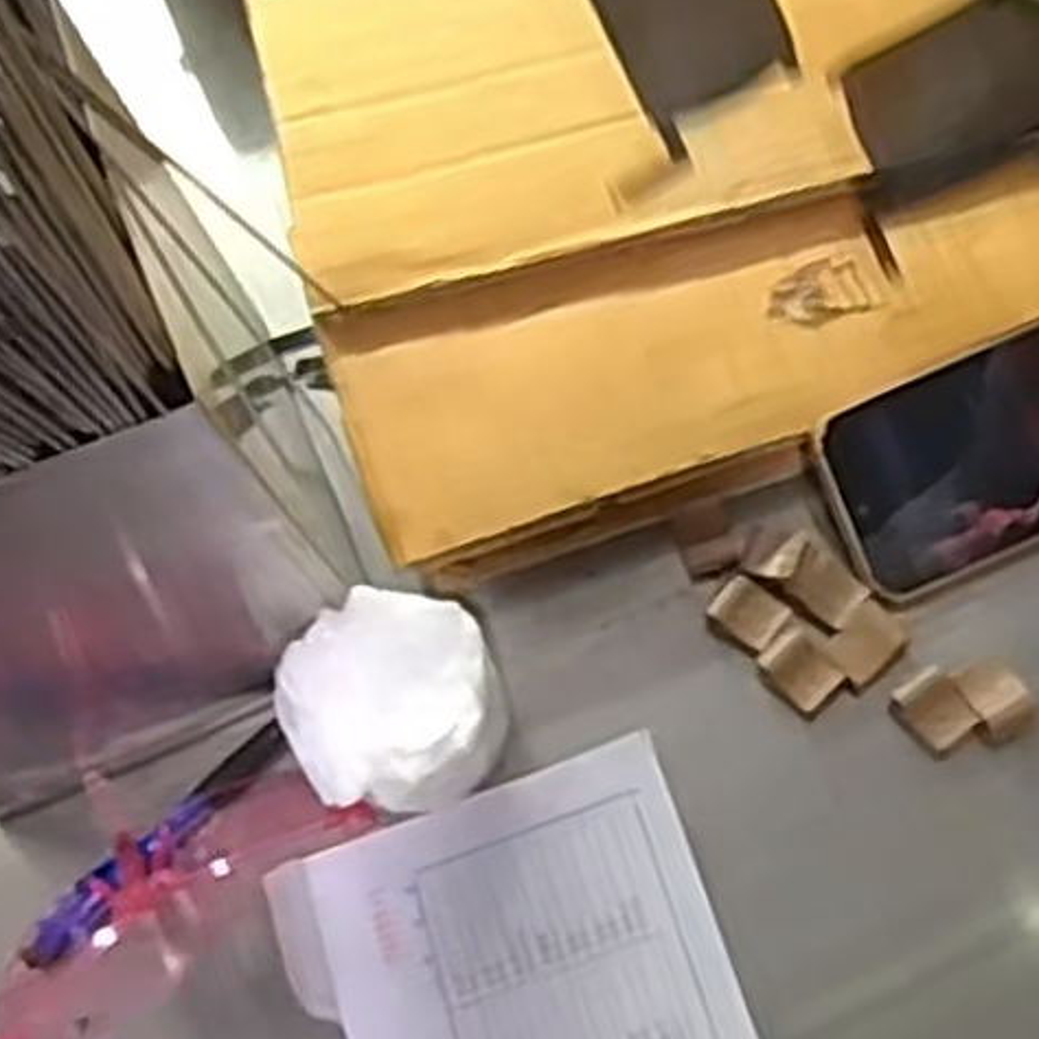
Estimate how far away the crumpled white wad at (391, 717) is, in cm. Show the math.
Endpoints: (272, 704), (509, 704)
Actual size ≈ 8.0 cm
Size in the image = 509 - 272 = 237 px
Focal length ≈ 1460 px
Distance = focal length * actual size / size in the image = 1460 * 8.0 / 237 = 49.3 cm
